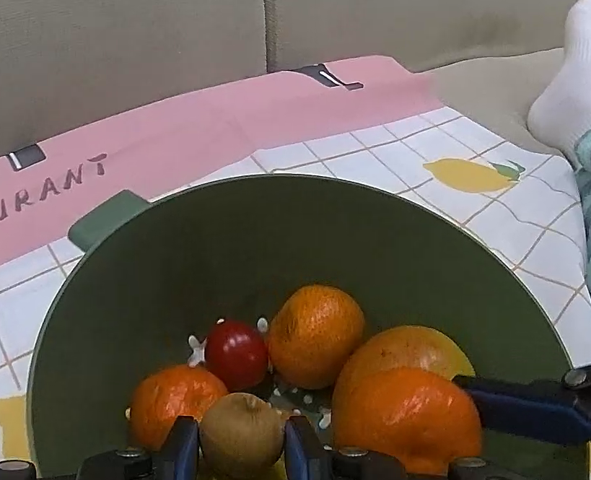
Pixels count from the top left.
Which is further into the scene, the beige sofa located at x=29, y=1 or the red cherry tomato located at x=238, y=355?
the beige sofa
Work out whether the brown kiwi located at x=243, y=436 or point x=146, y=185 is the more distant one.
point x=146, y=185
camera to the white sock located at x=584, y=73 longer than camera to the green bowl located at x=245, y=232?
yes
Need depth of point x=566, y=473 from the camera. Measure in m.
0.165 metres
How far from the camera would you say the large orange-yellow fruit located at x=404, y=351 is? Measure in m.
0.210 metres
